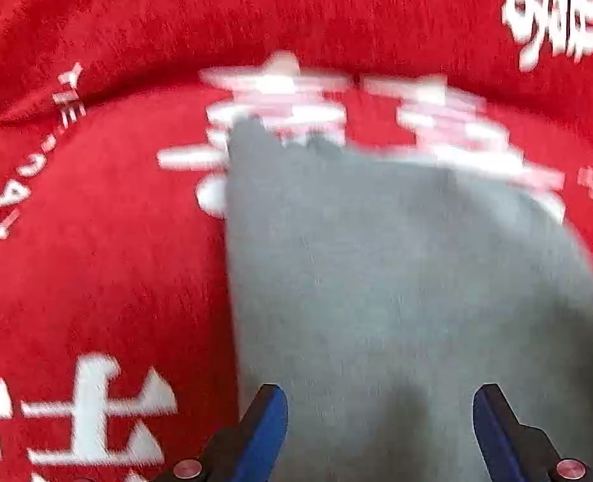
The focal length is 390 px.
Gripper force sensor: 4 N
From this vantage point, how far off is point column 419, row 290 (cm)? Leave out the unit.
19.0
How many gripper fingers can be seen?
Two fingers.
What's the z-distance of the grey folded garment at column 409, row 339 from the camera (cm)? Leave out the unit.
17.1
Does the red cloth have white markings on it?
Yes, it has white markings printed on it.
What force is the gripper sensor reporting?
The gripper sensor is reporting 4 N.
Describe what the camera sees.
A piece of grey fabric, possibly a folded garment, lies on a red cloth printed with white characters. The tips of two gripper fingers show at the bottom edge. The picture is somewhat blurry.
